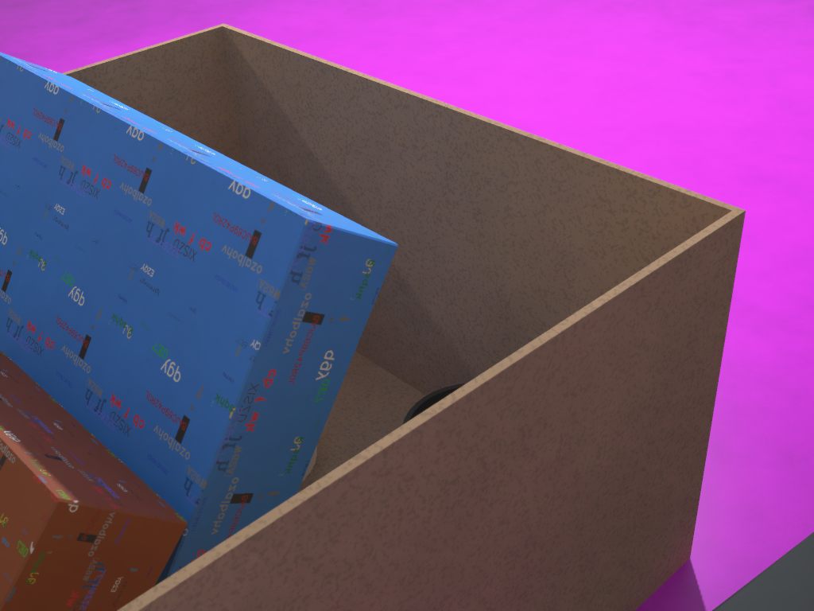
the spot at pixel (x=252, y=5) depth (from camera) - 1449 millimeters
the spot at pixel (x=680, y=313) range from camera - 432 millimeters
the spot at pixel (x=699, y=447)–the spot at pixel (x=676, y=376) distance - 70 millimeters
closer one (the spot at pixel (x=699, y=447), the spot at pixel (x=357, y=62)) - the spot at pixel (x=699, y=447)
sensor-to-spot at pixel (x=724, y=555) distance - 561 millimeters
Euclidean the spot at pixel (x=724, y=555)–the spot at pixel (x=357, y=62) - 841 millimeters
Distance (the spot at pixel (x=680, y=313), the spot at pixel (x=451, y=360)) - 234 millimeters
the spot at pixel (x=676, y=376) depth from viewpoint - 454 millimeters
